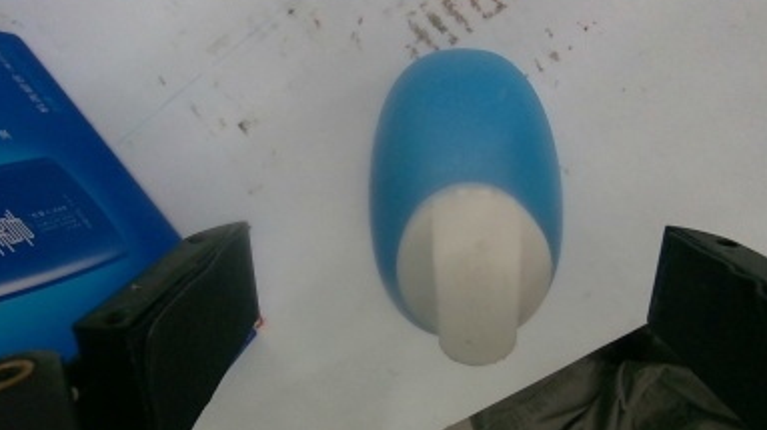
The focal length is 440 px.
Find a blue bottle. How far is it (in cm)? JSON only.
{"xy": [467, 203], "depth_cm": 8.9}
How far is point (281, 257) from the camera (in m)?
0.297
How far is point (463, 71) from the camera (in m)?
0.116
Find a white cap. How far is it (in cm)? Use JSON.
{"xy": [475, 267], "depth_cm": 8.3}
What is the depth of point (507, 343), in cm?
8.5
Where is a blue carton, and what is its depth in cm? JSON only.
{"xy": [77, 231], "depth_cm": 22.9}
